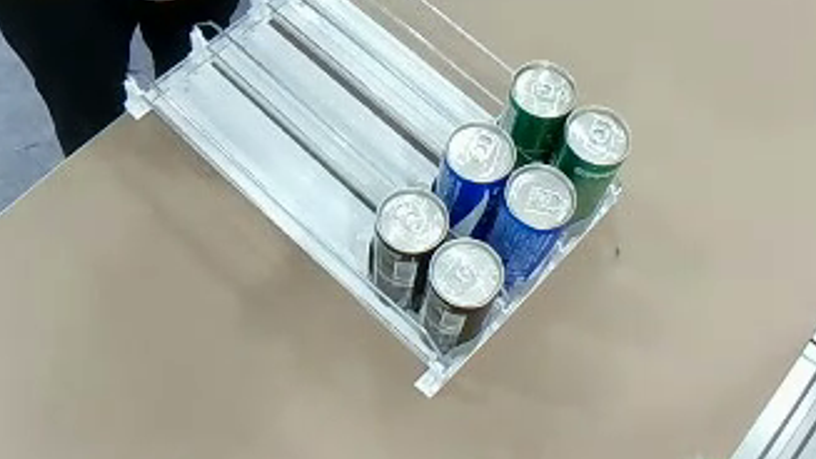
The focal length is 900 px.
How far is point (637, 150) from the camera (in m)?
0.826
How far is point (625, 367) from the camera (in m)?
0.729
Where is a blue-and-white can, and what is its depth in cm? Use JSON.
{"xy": [480, 155], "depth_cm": 63.7}
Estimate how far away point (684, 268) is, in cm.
77.6
